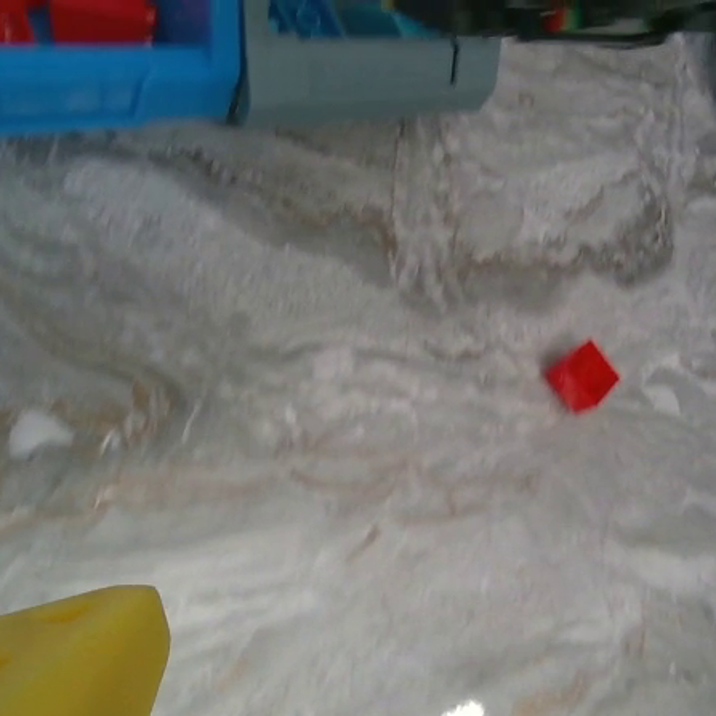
> Is the Euclidean distance from the gripper fingertips to the grey bin @ <311, 80> at most 40 centimeters?
Yes
> In the camera view, which way is the grey bin @ <311, 80> from the small red plastic brick @ <582, 377>: left or right?
left
> which way does the small red plastic brick @ <582, 377> move in the image to get to the grey bin @ <311, 80>, up or down?
up
> Say the robot moves its gripper 60 centimeters forward in the direction it's pointing. Would the fingertips end up short of where they'd be level with the small red plastic brick @ <582, 377>?
No
